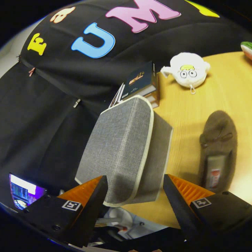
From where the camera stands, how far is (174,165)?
0.924 ft

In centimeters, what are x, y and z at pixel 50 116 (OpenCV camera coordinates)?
(-70.6, -10.2, 90.3)

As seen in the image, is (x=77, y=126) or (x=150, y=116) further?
(x=77, y=126)

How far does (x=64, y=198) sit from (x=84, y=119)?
111.1cm

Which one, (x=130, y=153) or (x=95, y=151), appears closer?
(x=130, y=153)

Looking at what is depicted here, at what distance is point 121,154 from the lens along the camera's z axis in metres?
0.184

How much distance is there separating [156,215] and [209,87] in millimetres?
511

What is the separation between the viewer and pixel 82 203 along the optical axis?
0.071 metres

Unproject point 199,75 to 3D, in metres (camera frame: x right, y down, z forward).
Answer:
(0.245, -0.206, 0.300)

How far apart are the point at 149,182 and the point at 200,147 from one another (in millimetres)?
168

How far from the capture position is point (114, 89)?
38.34 inches

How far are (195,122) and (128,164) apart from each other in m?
0.255

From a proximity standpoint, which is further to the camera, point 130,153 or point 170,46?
point 170,46

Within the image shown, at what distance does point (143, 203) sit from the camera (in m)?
0.272

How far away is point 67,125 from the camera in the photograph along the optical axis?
0.999m

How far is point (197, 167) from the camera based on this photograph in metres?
0.226

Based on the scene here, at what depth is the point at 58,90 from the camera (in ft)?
3.235
